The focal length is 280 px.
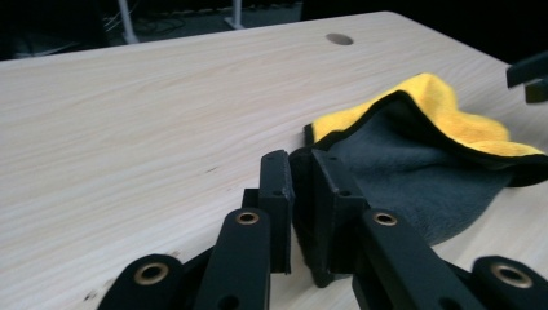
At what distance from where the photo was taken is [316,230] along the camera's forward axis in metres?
0.091

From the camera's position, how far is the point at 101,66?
0.341 m

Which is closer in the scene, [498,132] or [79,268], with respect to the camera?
[79,268]

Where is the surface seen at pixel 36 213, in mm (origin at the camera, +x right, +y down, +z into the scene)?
(-170, 42, 199)

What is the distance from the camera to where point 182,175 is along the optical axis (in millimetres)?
239

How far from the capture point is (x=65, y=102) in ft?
0.940

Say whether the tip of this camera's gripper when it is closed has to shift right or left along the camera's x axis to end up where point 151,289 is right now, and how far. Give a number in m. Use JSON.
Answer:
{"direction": "left", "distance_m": 0.033}

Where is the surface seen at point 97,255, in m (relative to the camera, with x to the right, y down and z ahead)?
(-0.117, 0.066, 0.185)

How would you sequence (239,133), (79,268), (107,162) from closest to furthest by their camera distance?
(79,268), (107,162), (239,133)

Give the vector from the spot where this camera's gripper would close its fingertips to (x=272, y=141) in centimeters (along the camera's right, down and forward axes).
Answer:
(-1.2, -2.1, 17.0)

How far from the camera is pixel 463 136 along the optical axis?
296mm

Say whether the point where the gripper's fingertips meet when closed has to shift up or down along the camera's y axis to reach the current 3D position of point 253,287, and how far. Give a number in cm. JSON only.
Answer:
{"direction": "down", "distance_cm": 1.7}

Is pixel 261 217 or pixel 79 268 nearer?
pixel 261 217

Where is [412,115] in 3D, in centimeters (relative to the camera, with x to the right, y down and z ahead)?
(13.5, -3.9, 27.2)

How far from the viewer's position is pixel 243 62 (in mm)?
389

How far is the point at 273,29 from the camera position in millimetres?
484

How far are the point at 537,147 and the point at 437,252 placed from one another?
0.235m

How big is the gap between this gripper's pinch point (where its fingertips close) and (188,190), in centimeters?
14.2

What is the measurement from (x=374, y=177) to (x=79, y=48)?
1929 mm

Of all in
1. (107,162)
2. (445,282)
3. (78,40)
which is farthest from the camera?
(78,40)

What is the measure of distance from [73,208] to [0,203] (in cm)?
5.0

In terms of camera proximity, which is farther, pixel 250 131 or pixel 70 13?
pixel 70 13

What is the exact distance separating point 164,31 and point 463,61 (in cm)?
198.6

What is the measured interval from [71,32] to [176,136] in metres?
1.665

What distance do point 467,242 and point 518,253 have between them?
0.041 m

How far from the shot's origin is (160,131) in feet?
0.898

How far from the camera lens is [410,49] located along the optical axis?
1.632 feet
